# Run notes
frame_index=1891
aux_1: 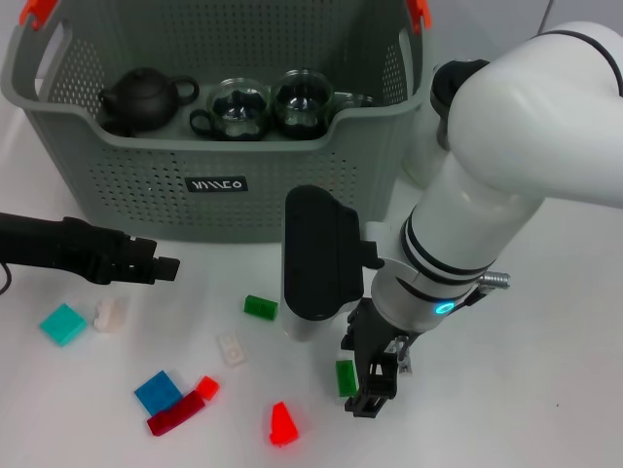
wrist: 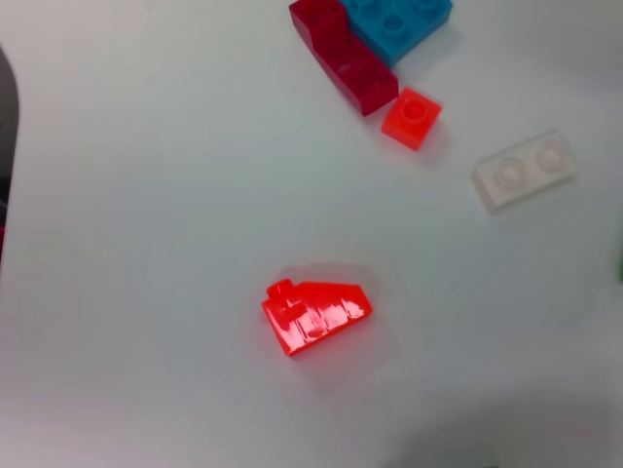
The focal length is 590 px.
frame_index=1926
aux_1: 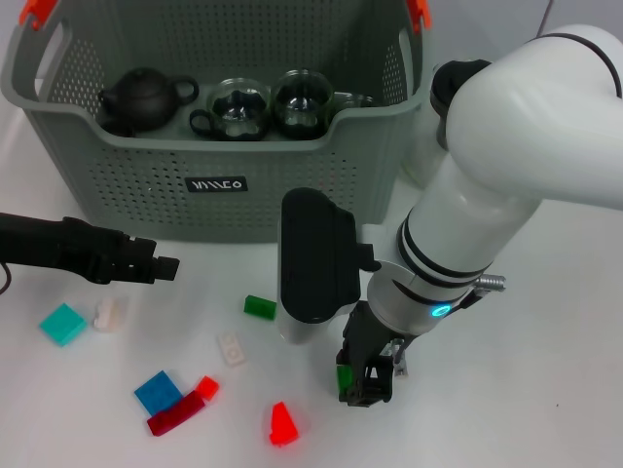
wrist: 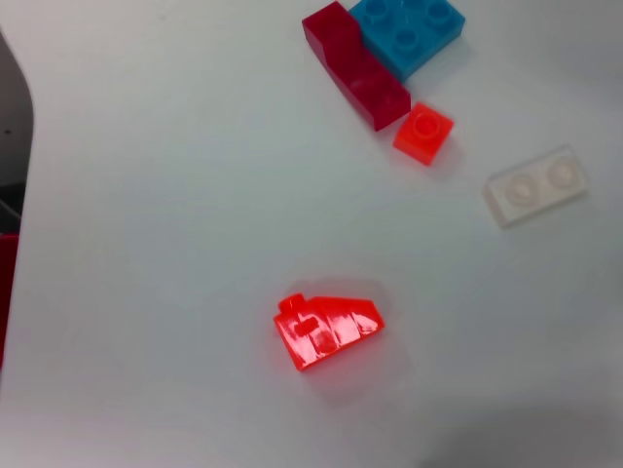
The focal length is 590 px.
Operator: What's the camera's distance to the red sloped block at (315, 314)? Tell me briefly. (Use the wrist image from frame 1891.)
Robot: Roughly 19.4cm from the viewpoint.
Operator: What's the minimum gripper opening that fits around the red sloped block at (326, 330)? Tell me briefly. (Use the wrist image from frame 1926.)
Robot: Around 2.0cm, I'd say.
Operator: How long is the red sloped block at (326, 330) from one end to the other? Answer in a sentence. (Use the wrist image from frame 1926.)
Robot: I make the red sloped block at (326, 330) about 3.0cm.
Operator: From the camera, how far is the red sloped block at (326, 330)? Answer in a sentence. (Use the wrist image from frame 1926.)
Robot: That's 19.4cm.
